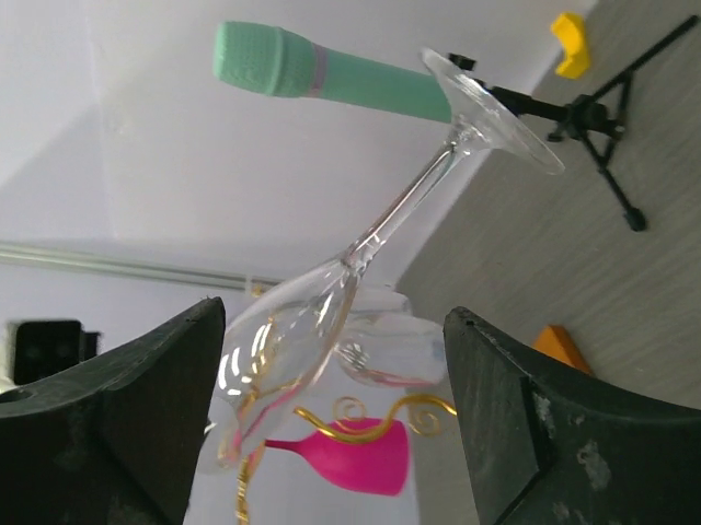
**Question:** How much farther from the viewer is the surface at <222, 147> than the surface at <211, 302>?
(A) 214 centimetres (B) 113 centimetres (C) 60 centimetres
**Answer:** C

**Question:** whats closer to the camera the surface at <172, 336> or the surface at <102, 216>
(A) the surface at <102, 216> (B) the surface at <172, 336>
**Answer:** B

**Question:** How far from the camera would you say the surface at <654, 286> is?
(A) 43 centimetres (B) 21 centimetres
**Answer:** A

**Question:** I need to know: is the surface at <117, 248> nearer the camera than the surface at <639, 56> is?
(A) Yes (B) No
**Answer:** B

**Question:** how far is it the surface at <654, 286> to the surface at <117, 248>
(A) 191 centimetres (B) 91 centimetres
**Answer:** B

